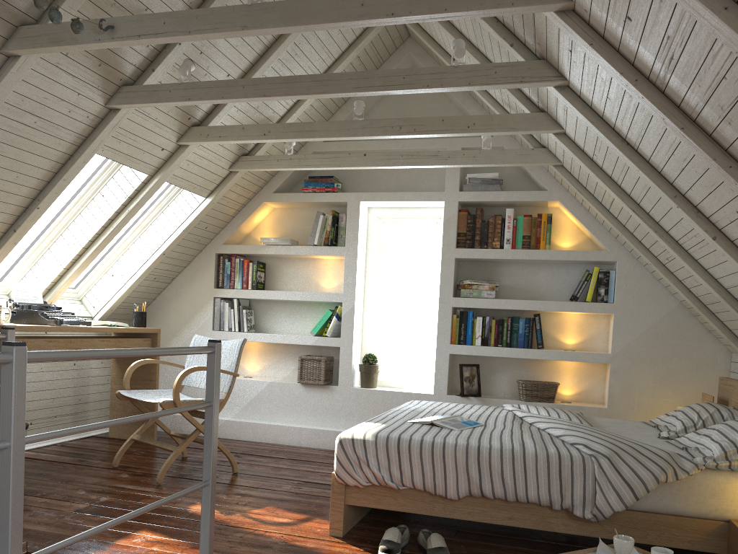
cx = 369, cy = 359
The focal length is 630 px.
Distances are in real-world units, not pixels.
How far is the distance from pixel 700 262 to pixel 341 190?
2.57 meters

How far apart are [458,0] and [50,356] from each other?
158 centimetres

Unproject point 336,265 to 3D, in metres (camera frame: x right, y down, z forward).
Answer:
(-0.25, -0.71, 4.77)

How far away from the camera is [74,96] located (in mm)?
2856

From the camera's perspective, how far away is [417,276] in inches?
187

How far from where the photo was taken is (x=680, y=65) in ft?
5.40

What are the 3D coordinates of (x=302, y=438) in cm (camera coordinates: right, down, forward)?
(-48, 57, 459)

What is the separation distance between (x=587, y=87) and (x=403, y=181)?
236 centimetres

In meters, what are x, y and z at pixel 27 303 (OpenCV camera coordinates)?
(-1.98, -0.33, 3.67)

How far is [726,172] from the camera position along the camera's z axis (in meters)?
1.81

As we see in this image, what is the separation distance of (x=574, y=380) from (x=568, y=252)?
0.87 metres

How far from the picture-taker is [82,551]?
236 cm

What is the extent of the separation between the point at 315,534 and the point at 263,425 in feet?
6.79

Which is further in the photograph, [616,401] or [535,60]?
[616,401]

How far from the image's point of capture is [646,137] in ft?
7.33

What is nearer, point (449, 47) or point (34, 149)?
point (34, 149)

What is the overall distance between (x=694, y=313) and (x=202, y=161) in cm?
315

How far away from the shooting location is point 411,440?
2.55 meters

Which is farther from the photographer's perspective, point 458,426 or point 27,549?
point 458,426

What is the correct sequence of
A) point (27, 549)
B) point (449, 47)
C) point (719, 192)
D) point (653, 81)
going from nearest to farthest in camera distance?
point (653, 81)
point (719, 192)
point (27, 549)
point (449, 47)

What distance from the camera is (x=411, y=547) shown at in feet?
8.48

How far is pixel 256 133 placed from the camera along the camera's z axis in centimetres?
346

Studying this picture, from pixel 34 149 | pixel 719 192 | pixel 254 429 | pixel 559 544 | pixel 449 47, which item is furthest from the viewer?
pixel 254 429
